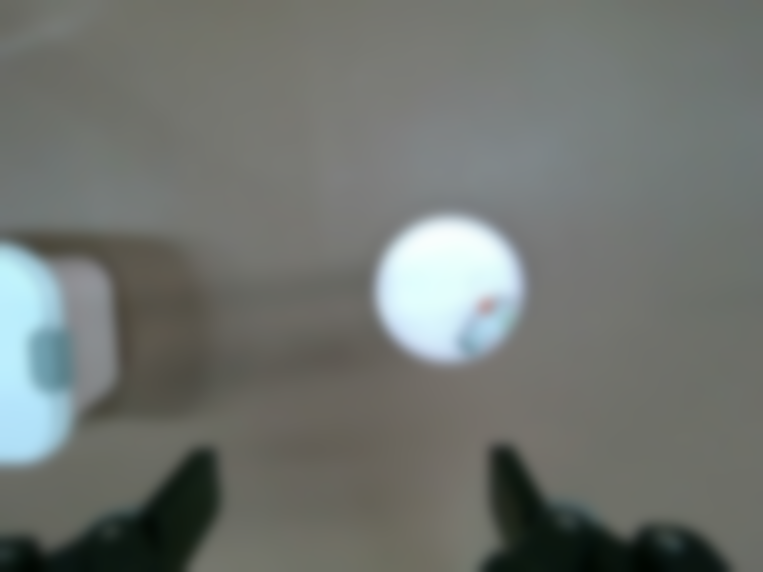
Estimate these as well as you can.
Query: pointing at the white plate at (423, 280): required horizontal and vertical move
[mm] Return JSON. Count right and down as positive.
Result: {"right_mm": 66, "down_mm": -19}
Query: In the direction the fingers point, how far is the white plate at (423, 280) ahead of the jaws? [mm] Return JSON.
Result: {"estimate_mm": 436}
